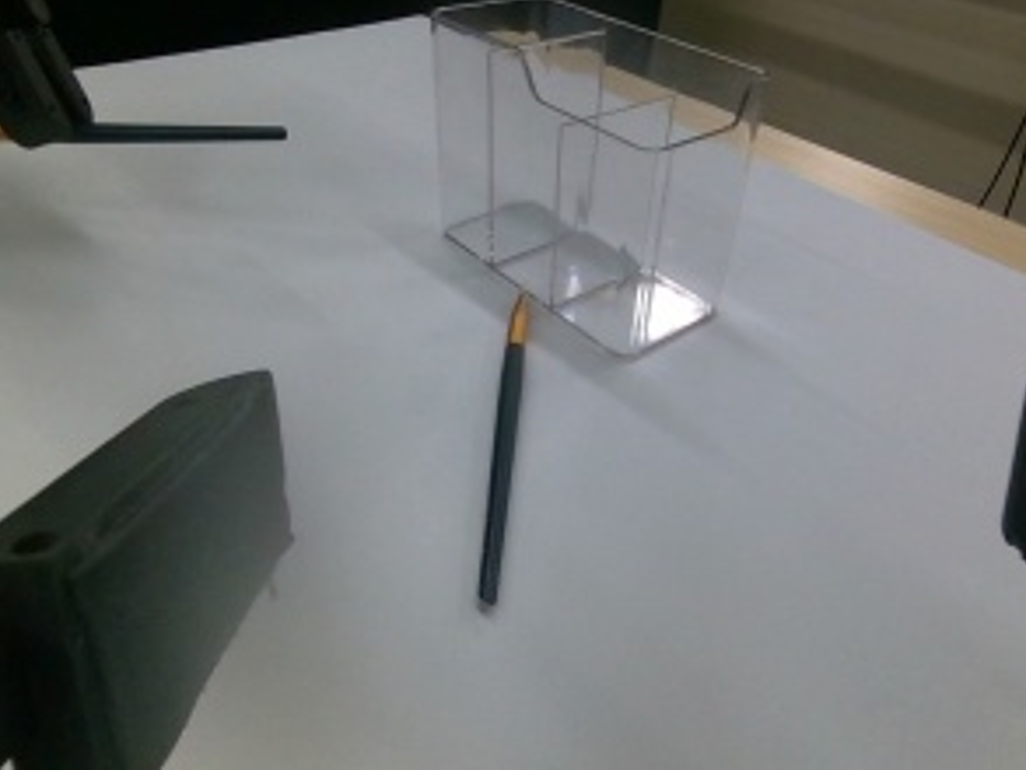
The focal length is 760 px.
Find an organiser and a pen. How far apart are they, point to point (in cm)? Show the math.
Organiser: pixel (576, 236), depth ≈ 27.9 cm
Pen: pixel (509, 393), depth ≈ 26.0 cm
Gap in the image plane ≈ 6.1 cm
Depth gap = 27.9 − 26.0 = 1.9 cm
Total distance = √(gap in the image plane² + depth gap²) = √(6.1² + 1.9²) = 6.4 cm
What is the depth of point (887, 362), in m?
0.298
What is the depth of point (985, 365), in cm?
30.1
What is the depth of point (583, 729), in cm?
17.6
